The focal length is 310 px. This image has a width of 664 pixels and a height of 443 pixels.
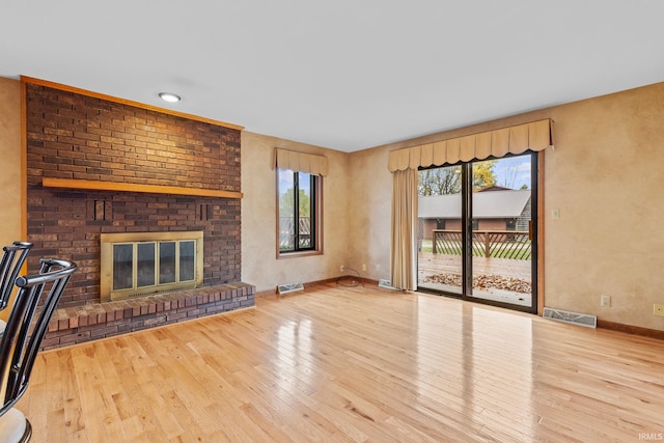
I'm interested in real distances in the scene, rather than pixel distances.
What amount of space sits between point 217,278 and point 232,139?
1.95 meters

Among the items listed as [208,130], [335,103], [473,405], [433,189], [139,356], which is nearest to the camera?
[473,405]

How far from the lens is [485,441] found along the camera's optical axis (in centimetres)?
164

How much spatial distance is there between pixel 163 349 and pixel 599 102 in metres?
5.02

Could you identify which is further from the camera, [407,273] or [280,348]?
[407,273]

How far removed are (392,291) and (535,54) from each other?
3633mm

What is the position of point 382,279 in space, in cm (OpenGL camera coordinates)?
(87, -101, -538)

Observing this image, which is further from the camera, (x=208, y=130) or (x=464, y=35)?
(x=208, y=130)

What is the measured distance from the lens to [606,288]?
3.27 metres

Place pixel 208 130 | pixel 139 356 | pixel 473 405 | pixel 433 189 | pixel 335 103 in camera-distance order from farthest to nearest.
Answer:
pixel 433 189, pixel 208 130, pixel 335 103, pixel 139 356, pixel 473 405

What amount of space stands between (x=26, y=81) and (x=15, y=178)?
0.92 metres

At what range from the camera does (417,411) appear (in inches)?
74.6

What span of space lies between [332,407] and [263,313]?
209 centimetres

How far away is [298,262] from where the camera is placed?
5191 mm

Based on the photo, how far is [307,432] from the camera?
172 cm

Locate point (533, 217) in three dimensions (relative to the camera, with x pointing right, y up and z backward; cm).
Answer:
(246, 5, -377)

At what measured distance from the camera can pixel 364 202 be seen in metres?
5.70

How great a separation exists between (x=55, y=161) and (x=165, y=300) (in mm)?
1761

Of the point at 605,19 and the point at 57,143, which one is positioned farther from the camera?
the point at 57,143

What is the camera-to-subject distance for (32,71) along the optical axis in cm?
274

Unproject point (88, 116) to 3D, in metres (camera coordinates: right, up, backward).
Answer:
(-2.54, 1.09, -3.23)

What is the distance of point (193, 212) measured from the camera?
4.00 meters

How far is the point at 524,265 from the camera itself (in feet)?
13.7
